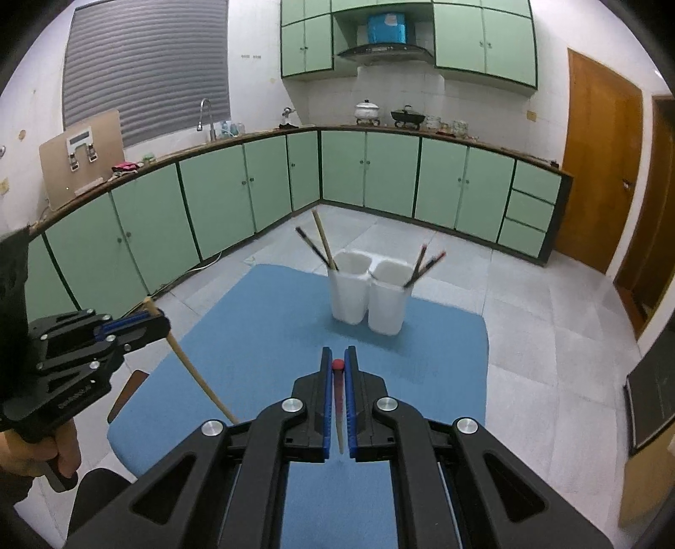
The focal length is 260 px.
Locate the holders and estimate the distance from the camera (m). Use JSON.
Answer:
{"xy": [374, 298], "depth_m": 0.437}

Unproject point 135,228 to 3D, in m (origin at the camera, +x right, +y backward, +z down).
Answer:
(-1.106, -1.072, -0.319)

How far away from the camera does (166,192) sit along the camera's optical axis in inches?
45.82

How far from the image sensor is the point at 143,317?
15.0 cm

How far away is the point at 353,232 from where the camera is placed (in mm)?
1974

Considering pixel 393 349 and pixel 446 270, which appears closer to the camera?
pixel 393 349

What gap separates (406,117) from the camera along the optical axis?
1.787 m

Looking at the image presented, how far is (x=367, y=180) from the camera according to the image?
6.923 ft

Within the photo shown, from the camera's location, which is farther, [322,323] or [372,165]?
[372,165]

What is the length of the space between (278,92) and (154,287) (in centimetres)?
218.9

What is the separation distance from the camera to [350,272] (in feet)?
1.549

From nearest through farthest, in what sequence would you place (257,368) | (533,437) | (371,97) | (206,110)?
(257,368)
(533,437)
(206,110)
(371,97)

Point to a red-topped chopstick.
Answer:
(338,397)

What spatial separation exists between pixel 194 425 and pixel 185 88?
2225mm

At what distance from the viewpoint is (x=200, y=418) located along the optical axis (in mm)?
337

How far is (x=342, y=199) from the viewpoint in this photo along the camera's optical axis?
7.767 feet

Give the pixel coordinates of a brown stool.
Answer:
[127, 393]

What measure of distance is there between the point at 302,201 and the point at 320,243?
0.646 metres

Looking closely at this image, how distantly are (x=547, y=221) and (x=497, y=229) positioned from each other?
1.433ft

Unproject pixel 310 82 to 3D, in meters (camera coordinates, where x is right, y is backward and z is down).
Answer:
(-0.301, -2.260, -2.325)
